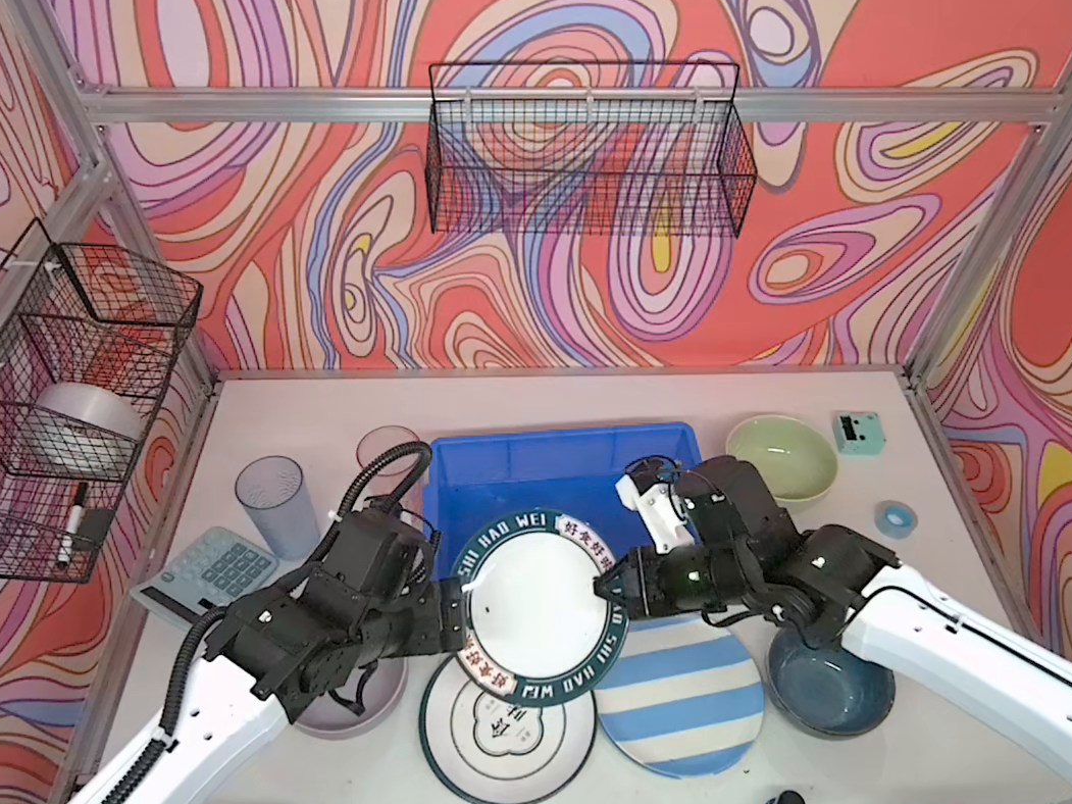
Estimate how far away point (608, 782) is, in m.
0.83
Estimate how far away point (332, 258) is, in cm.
111.5
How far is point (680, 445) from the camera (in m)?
1.05
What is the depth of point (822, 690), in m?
0.89
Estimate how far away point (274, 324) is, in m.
1.21
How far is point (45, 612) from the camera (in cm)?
86.4
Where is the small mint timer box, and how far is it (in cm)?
(861, 433), 113.5 cm
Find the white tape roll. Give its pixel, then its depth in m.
(97, 431), 0.716 m
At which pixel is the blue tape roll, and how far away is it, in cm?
(889, 530), 104.3 cm
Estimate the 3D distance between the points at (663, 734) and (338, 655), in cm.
48.7
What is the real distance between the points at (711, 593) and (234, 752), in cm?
39.1
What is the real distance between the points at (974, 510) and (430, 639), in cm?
89.2
